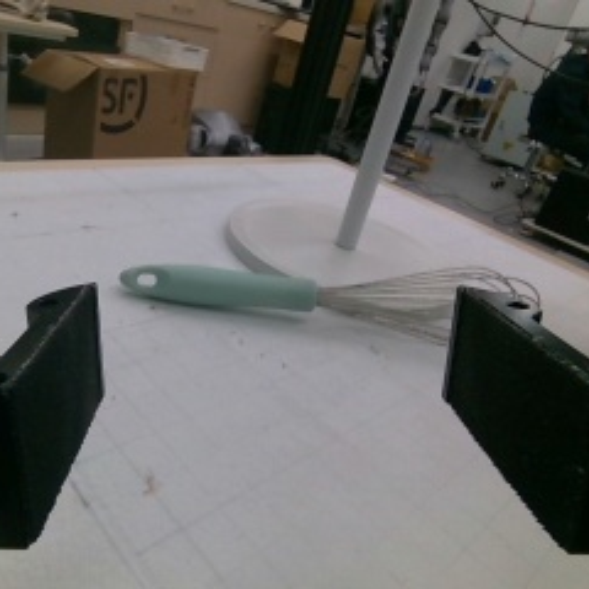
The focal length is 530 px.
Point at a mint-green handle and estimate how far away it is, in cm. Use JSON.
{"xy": [195, 285], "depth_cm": 34.4}
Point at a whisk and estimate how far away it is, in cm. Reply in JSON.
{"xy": [406, 303], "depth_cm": 39.8}
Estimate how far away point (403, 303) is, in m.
0.40
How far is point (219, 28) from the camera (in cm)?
301.9
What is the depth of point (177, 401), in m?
0.27
